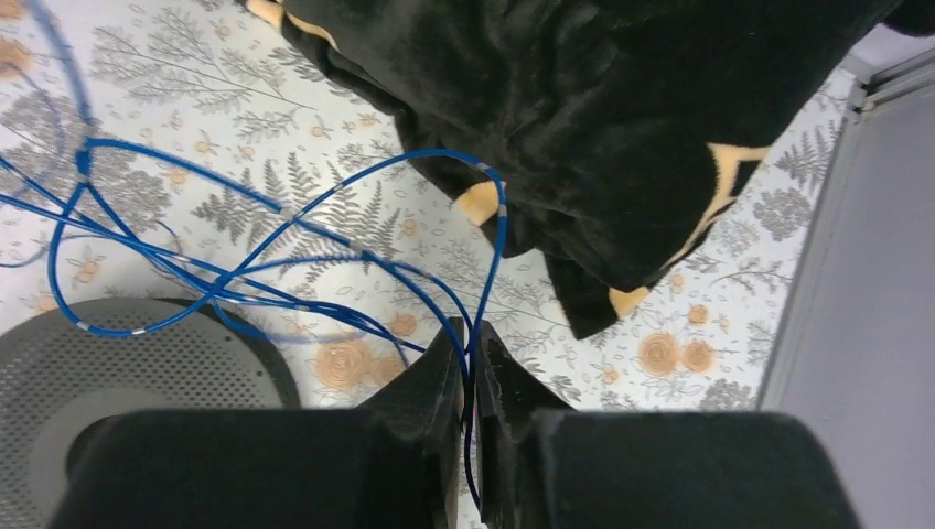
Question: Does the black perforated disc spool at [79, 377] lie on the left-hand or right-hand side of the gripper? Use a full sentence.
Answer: To line up with the black perforated disc spool at [79, 377], the gripper must shift left.

